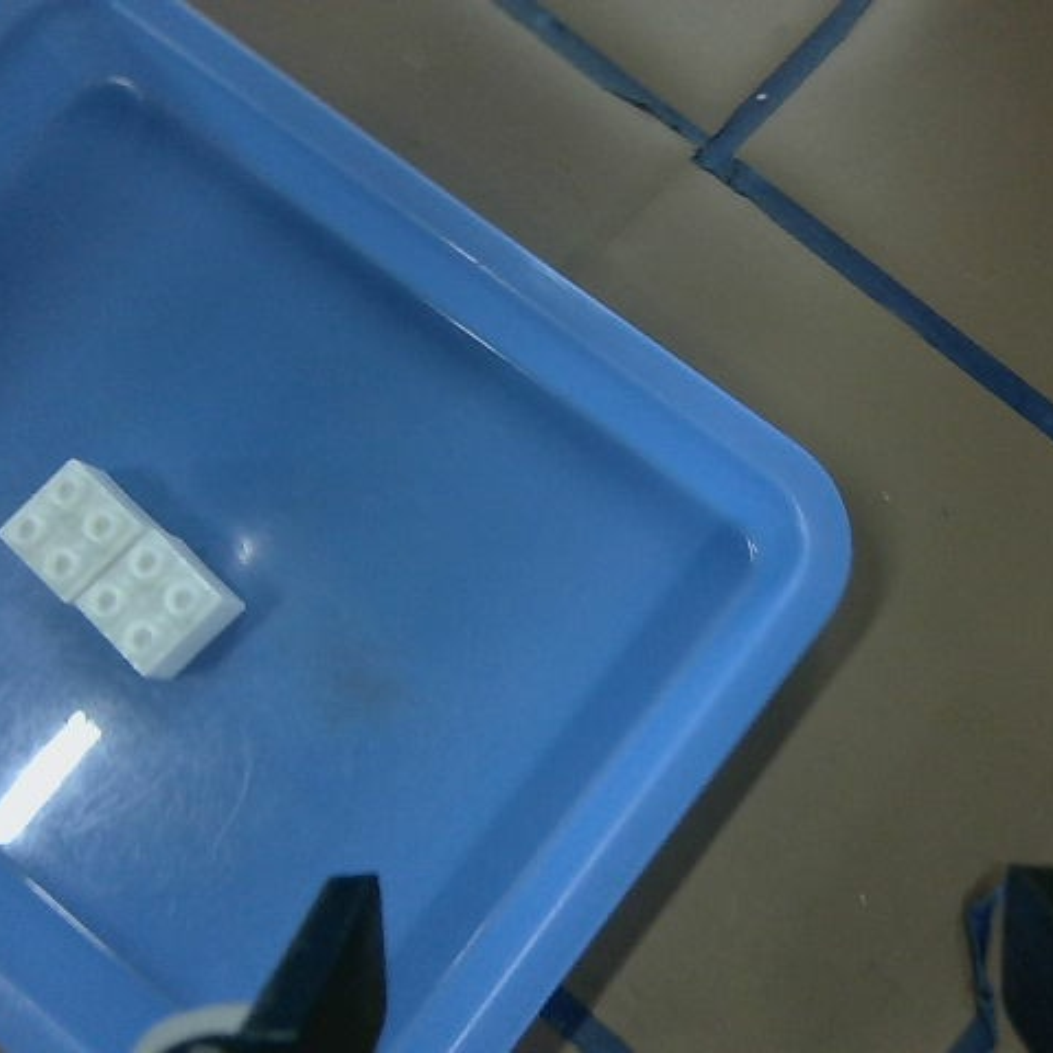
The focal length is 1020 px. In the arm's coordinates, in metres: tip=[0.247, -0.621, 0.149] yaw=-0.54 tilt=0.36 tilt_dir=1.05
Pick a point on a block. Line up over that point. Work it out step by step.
Block: pixel (156, 602)
Going straight down, the gripper lands at: (662, 849)
Offset right in the picture ≈ -0.148 m
Offset up in the picture ≈ 0.071 m
Picture right, in the arm's axes = (cos(yaw), sin(yaw)) = (cos(-0.54), sin(-0.54)) = (0.858, -0.514)
Picture up, in the arm's axes = (-sin(yaw), cos(yaw)) = (0.514, 0.858)
Move = offset right · picture right + offset up · picture up = -0.148 · (0.858, -0.514) + 0.071 · (0.514, 0.858) = (-0.090, 0.137) m
Target = tip + move = (0.247, -0.621) + (-0.090, 0.137) = (0.157, -0.484) m
Length of the move = √((-0.090)² + 0.137²) = 0.164 m
Already lined up (within 0.02 m)? 0.164 ≥ 0.02, so no
